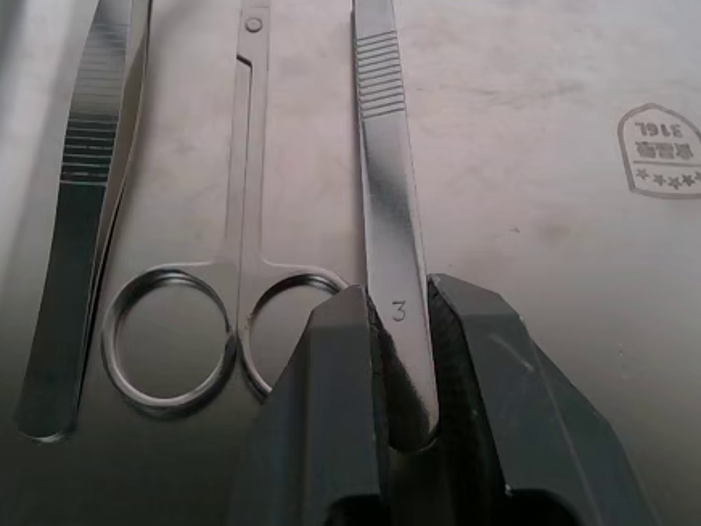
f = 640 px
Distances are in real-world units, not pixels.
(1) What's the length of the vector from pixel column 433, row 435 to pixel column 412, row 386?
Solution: ~7 millimeters
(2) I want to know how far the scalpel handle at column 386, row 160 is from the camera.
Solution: ~113 millimeters
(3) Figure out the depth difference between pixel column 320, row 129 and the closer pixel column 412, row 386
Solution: ~32 millimeters
